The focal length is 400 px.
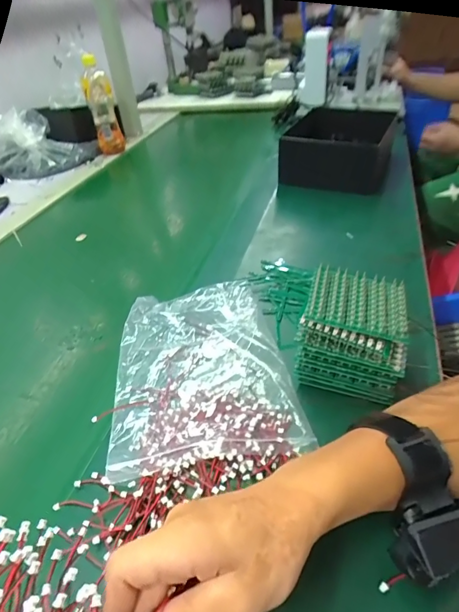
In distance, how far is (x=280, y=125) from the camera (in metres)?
1.083

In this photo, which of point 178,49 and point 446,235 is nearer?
point 446,235

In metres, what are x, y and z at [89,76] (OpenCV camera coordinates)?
(-0.339, -0.554, 0.959)

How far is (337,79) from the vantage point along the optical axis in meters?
1.196

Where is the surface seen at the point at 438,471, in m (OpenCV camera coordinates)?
(0.135, 0.107, 0.257)

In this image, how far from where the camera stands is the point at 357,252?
104.6cm

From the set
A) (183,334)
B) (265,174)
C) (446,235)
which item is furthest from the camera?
(446,235)

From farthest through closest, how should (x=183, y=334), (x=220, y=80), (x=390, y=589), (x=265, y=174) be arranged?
(x=220, y=80) → (x=265, y=174) → (x=183, y=334) → (x=390, y=589)

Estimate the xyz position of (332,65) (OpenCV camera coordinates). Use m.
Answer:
(0.302, -0.705, 1.163)

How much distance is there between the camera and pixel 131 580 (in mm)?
203

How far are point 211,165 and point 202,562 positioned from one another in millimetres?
1390

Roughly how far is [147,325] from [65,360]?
0.101 m

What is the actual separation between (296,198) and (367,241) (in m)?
0.263

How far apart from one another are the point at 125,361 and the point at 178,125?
1.323 metres

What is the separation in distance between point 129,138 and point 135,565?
1.153m

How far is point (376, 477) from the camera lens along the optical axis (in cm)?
25.2

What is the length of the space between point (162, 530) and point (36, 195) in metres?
0.852

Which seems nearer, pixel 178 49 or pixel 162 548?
pixel 162 548

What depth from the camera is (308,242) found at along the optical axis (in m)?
1.013

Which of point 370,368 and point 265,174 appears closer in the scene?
point 370,368

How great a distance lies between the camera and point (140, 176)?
112.8cm

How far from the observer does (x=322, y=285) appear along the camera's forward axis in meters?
0.380

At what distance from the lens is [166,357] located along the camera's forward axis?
42.7 centimetres
